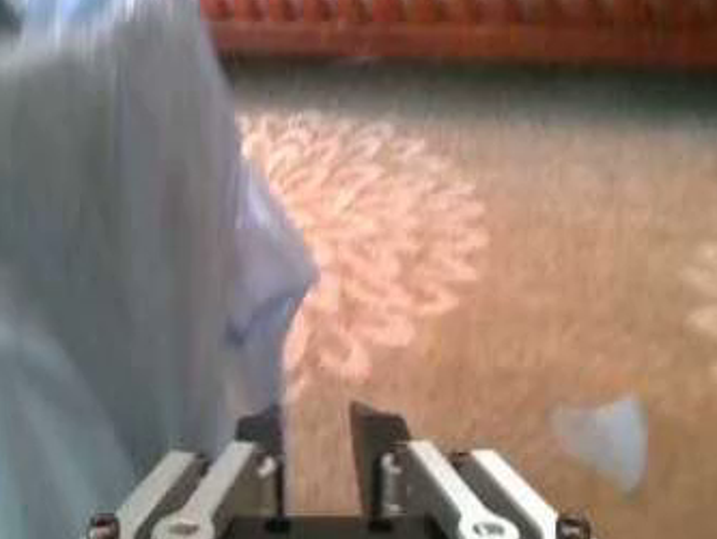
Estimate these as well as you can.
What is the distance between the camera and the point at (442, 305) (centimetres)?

The camera is 55.8 centimetres from the point at (442, 305).

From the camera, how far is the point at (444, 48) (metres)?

The depth is 0.736 metres.

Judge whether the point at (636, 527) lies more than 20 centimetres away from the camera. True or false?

true

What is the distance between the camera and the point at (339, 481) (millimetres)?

Roughly 438 millimetres.

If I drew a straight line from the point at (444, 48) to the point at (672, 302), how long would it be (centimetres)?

That's roughly 29.9 centimetres.

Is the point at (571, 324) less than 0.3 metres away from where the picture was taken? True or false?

false

